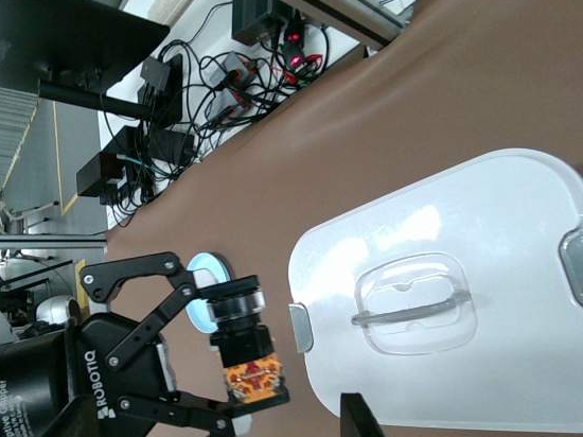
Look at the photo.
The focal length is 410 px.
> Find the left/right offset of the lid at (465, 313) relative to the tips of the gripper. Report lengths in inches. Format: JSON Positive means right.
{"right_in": 8.5}
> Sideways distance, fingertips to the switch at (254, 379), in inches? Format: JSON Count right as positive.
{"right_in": 0.7}
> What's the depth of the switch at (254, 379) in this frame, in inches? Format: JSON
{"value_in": 9.6}
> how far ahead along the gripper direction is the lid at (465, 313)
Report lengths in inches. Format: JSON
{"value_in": 8.4}
